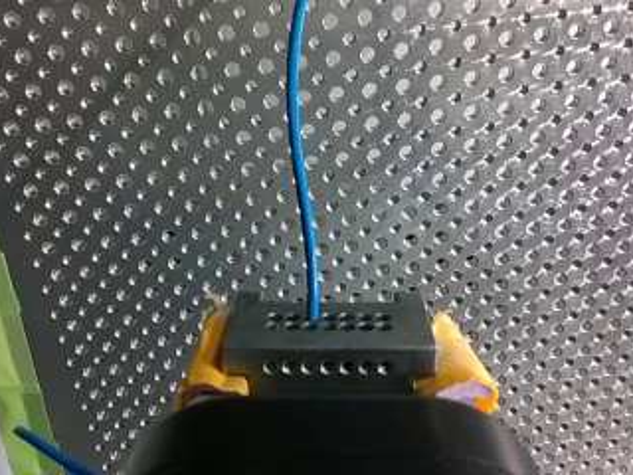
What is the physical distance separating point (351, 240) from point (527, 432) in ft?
0.706

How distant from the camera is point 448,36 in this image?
1.140ft

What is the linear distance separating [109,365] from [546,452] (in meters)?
0.344

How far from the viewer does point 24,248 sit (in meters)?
0.399

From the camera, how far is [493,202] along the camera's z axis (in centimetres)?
38.7

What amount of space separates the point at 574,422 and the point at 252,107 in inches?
13.31

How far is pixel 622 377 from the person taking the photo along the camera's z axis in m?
0.445

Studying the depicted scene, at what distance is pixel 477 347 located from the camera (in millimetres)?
429

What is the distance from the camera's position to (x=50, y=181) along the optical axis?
0.380 m

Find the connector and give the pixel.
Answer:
(325, 343)

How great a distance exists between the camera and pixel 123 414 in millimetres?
454

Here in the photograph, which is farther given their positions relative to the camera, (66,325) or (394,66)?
(66,325)

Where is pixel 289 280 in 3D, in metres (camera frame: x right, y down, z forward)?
(-0.018, 0.029, 0.411)

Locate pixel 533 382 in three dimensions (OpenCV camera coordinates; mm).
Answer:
(162, 109, 442)

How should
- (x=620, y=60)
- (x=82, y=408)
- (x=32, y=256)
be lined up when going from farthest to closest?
(x=82, y=408) > (x=32, y=256) > (x=620, y=60)

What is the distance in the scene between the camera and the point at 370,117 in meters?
0.369

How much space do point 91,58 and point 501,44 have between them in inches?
9.37

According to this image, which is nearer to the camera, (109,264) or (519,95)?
(519,95)
